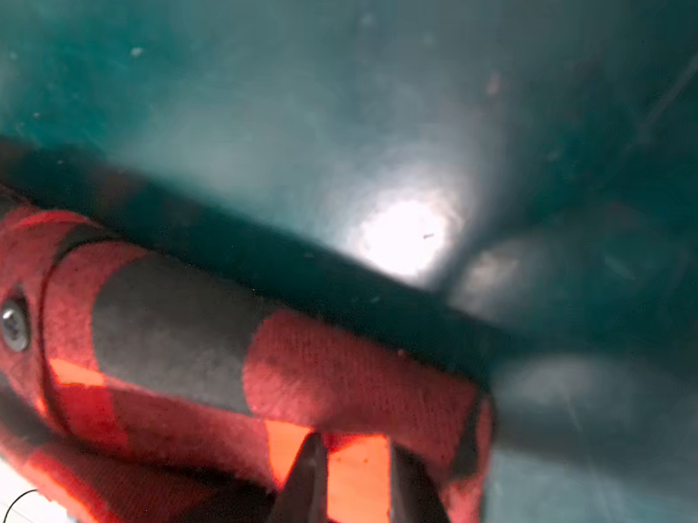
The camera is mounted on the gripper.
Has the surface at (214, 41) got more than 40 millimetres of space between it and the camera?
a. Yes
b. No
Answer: a
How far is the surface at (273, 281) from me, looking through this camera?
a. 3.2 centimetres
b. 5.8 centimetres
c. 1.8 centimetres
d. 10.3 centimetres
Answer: d
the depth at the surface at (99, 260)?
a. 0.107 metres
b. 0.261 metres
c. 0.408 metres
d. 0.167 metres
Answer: a
